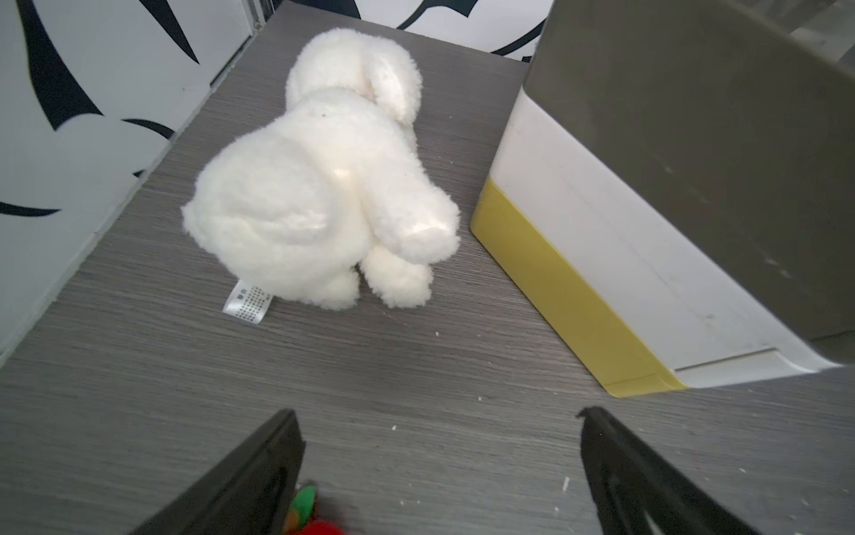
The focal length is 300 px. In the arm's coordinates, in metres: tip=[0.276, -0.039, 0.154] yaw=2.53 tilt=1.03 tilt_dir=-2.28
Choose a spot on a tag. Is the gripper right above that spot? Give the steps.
Tag: at (247, 302)
Where the gripper would land: (408, 441)
Gap right in the picture ≈ -0.123 m
Gap up in the picture ≈ 0.083 m
Picture right, in the arm's axes = (cos(yaw), sin(yaw)) = (cos(2.53), sin(2.53)) = (-0.819, 0.574)
Picture up, in the arm's axes = (-sin(yaw), cos(yaw)) = (-0.574, -0.819)
Move = gap right × picture right + gap up × picture up = -0.123 × (-0.819, 0.574) + 0.083 × (-0.574, -0.819) = (0.053, -0.139) m
New position = tip + move = (0.276, -0.039) + (0.053, -0.139) = (0.329, -0.178) m
Length of the move = √(0.053² + (-0.139)²) = 0.149 m
Lined up (within 0.02 m)? 0.149 ≥ 0.02, so no
